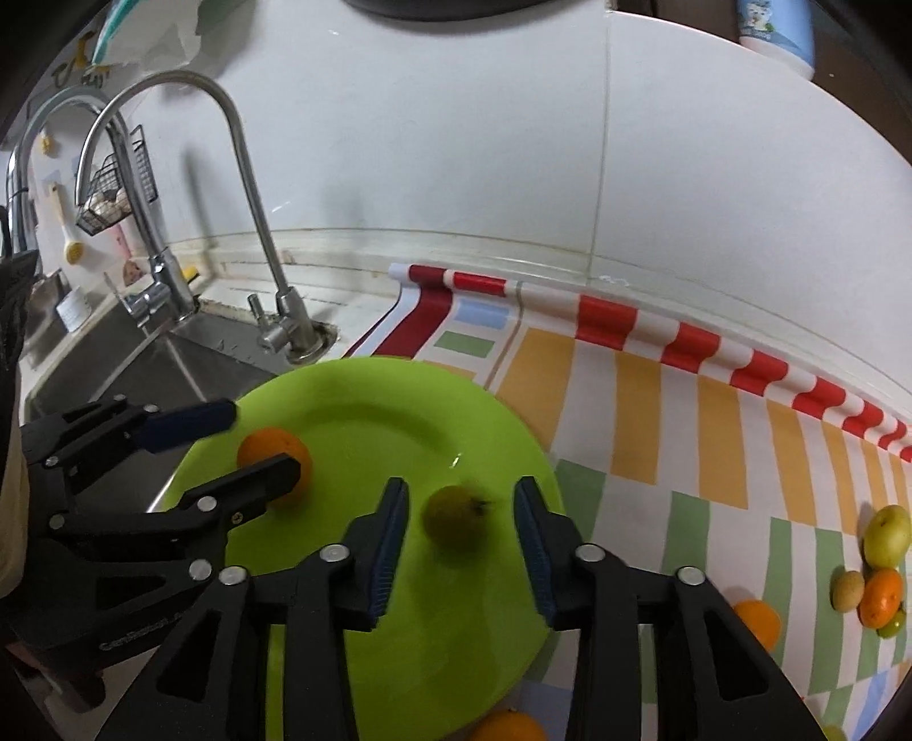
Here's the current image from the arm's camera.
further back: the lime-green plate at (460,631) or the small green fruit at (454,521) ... the small green fruit
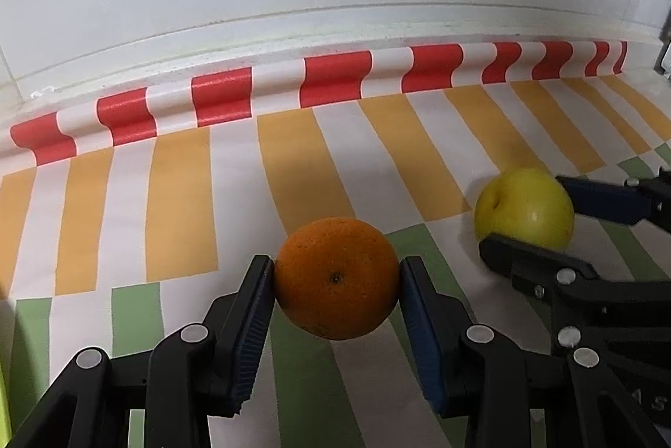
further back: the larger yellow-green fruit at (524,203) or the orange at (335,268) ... the larger yellow-green fruit
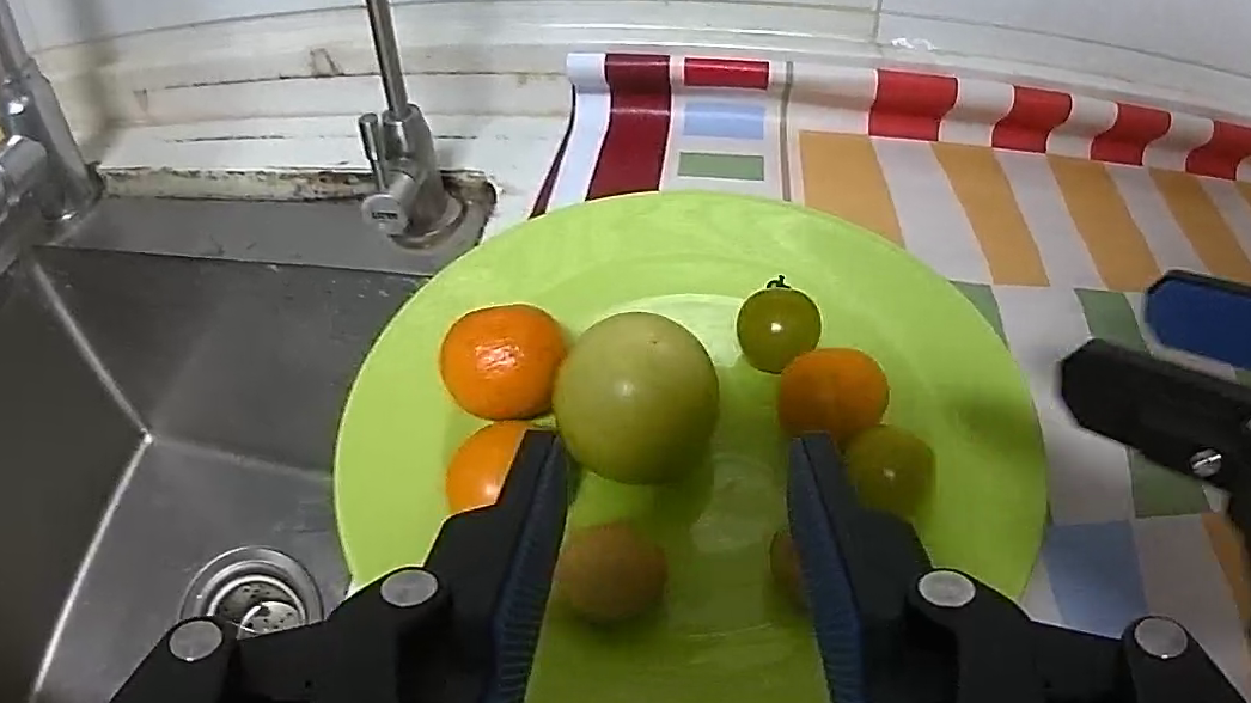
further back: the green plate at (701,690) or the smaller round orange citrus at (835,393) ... the smaller round orange citrus
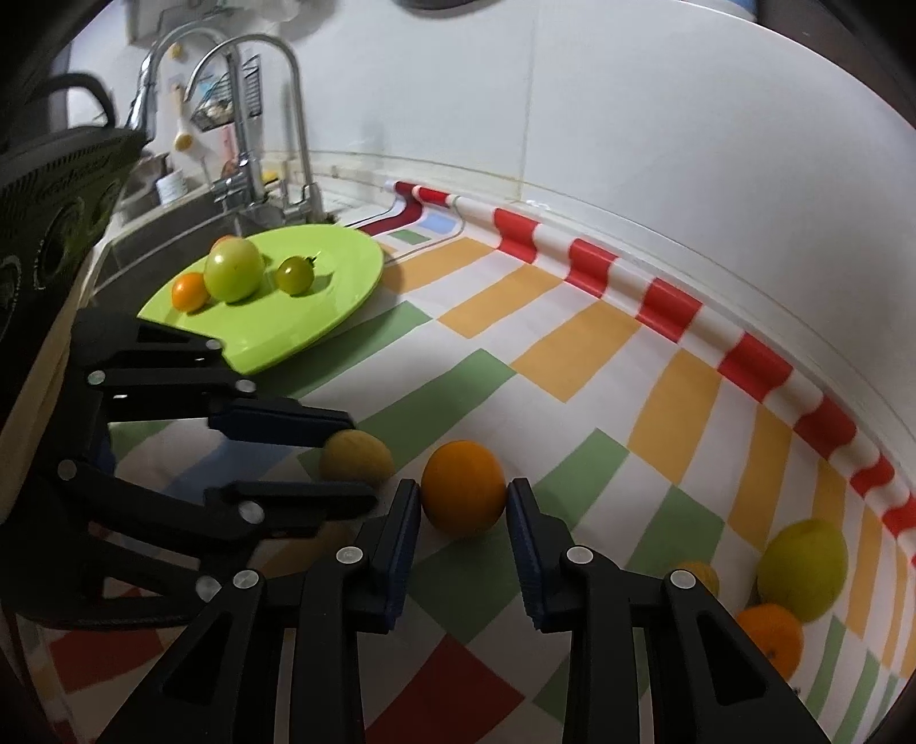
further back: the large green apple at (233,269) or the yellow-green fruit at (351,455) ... the large green apple
